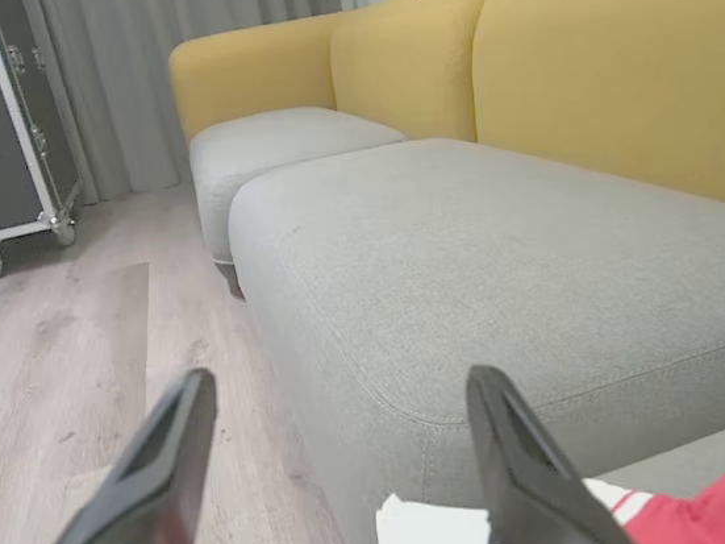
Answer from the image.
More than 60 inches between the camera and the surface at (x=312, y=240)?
nope
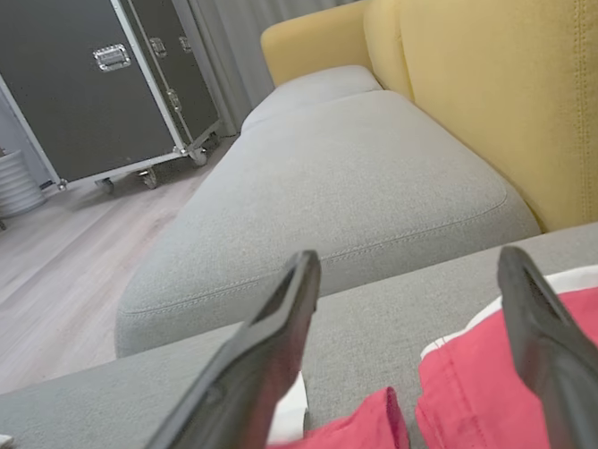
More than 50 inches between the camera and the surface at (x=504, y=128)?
nope
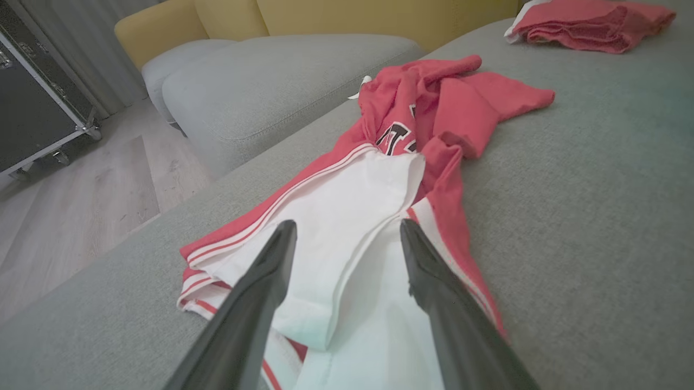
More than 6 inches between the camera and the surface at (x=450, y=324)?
nope
